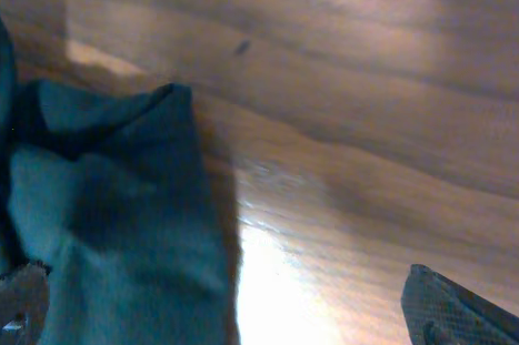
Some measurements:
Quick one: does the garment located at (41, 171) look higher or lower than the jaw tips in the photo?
Higher.
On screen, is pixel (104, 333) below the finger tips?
Yes.
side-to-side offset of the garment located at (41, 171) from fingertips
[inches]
2.7 inches to the left.
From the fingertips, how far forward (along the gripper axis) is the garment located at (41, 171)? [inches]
1.8 inches.
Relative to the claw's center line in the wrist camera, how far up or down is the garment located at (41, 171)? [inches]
0.5 inches up.
